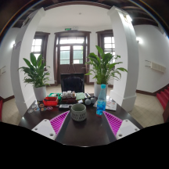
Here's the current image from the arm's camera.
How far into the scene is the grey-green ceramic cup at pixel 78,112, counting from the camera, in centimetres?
38.2 cm.
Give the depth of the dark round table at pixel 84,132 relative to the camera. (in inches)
Around 12.4 in.
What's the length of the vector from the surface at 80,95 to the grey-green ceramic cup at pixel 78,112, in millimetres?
I get 371 mm.
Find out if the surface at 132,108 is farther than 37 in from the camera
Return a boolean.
true
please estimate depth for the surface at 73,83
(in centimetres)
Approximately 125.7 cm.
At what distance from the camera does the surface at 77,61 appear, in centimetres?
About 391.9 cm from the camera.
